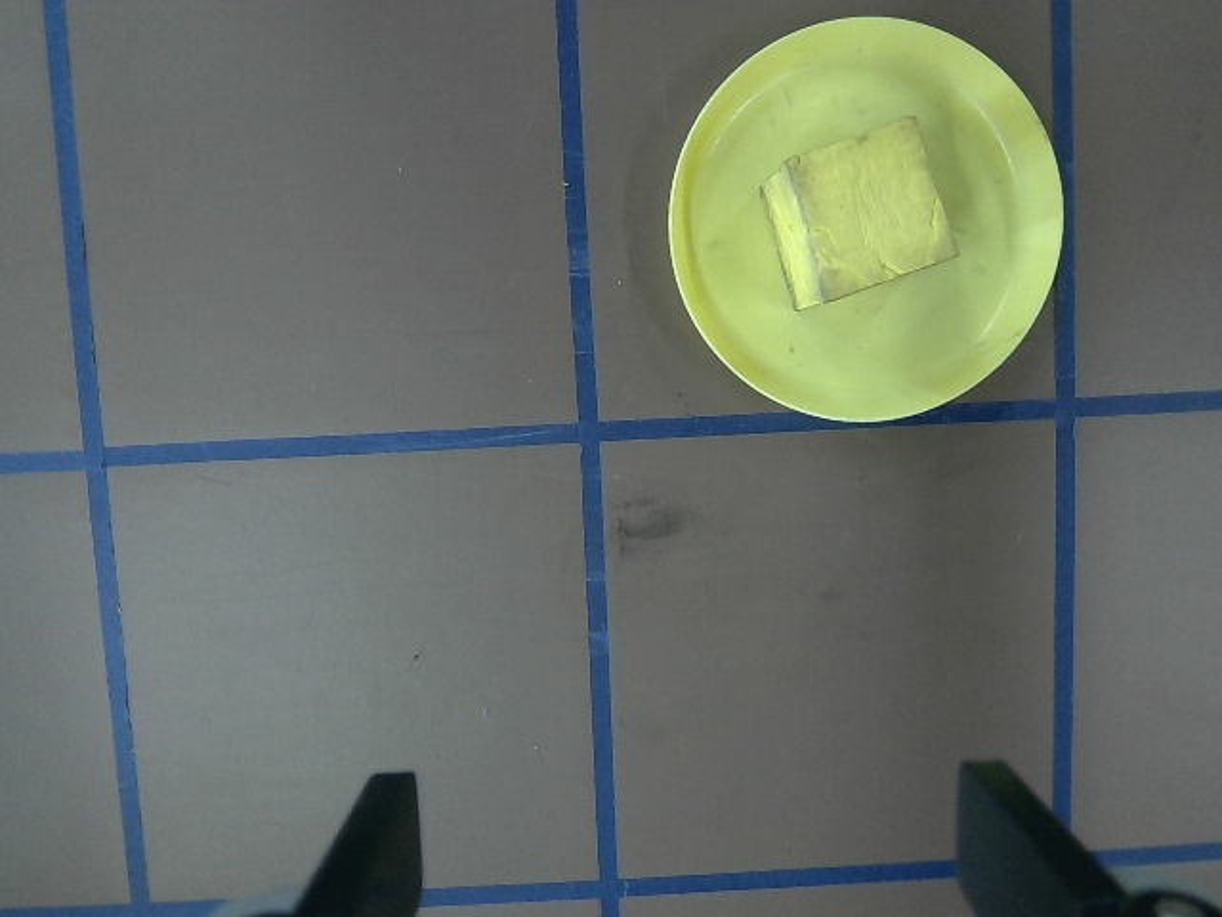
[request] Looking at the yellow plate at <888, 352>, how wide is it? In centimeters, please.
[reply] 18.5 centimeters
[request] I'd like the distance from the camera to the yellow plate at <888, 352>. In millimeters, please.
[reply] 433 millimeters
